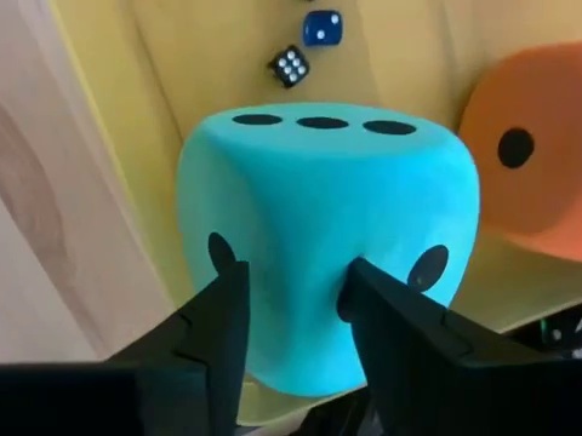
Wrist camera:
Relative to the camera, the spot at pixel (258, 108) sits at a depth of 145 mm.
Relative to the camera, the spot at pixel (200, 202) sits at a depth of 124 mm.
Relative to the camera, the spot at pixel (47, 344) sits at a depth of 191 mm.
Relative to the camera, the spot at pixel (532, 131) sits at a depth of 156 mm.
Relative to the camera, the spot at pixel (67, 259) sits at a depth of 180 mm.
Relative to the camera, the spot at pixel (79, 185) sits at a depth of 171 mm.
